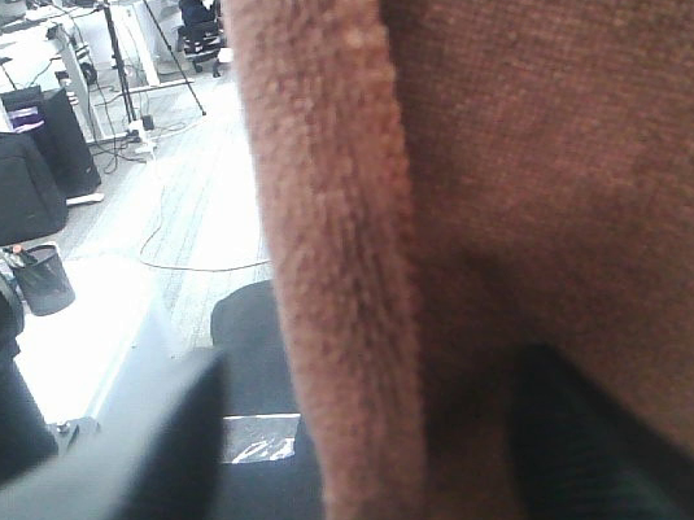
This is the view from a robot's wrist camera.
**Question:** How far does the camera sit from the point at column 284, row 436? Roughly is fine.
**Answer:** 0.43 metres

**Question:** What's the length of the vector from the point at column 485, row 162 to the point at column 284, row 436? Roughly is fine.
**Answer:** 0.36 metres

**Question:** Looking at this photo, what's the depth of the point at column 646, row 370? Roughly is fine.
**Answer:** 0.10 metres

**Question:** distance from camera to the point at column 507, row 143? Roughly is fine.
**Answer:** 0.09 metres

**Question:** Find the real distance, not the image one, between the point at column 533, row 236 and the point at column 646, row 370. Roughly is fine.
**Answer:** 0.03 metres

**Question:** From the point at column 507, row 143, how far is the point at column 693, row 243? Roughly is fine.
**Answer:** 0.03 metres

**Question:** If I'm looking through this camera, how far away is the point at column 485, row 162? Roughly is fine.
**Answer:** 0.09 metres

**Question:** What's the distance to the point at column 533, row 236 from the camera position? Roughly is fine.
**Answer:** 0.10 metres

